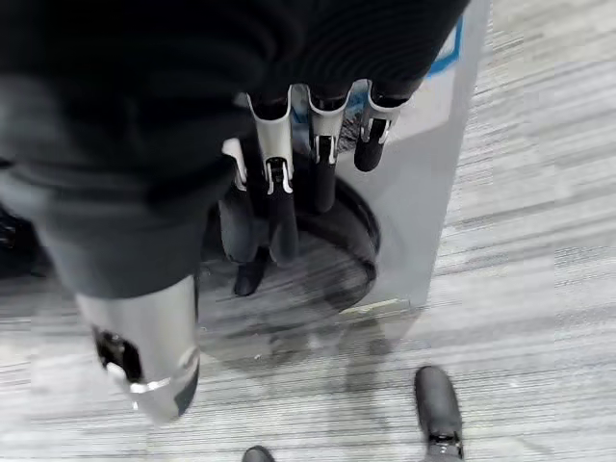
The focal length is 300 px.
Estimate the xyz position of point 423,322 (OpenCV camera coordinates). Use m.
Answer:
(0.258, 0.154, 0.607)

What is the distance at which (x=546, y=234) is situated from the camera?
0.583 metres

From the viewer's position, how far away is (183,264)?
0.074 metres

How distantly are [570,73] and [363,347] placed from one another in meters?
0.755

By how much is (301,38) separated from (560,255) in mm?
708

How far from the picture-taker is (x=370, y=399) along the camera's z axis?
59.8cm

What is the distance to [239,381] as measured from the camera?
2.307ft

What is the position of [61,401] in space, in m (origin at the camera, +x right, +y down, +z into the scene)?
(-0.685, 0.461, 0.896)

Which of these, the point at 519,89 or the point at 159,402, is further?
the point at 519,89

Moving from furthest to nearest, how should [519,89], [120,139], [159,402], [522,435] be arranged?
[519,89] > [522,435] > [159,402] > [120,139]

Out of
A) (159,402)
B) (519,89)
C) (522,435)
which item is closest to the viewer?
(159,402)

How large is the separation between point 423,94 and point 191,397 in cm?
19.6

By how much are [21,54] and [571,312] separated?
0.736m

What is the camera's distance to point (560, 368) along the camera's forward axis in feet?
1.689

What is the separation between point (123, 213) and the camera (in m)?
0.056

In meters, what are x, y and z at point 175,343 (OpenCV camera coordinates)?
(-0.032, 0.027, 0.083)

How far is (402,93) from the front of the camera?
0.314 feet

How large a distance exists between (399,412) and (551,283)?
1.202 feet

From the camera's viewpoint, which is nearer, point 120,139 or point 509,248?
point 120,139

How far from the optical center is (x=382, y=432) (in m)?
0.569

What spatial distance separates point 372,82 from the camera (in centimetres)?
8.8

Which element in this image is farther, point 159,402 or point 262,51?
point 159,402

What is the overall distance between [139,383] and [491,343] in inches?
25.20
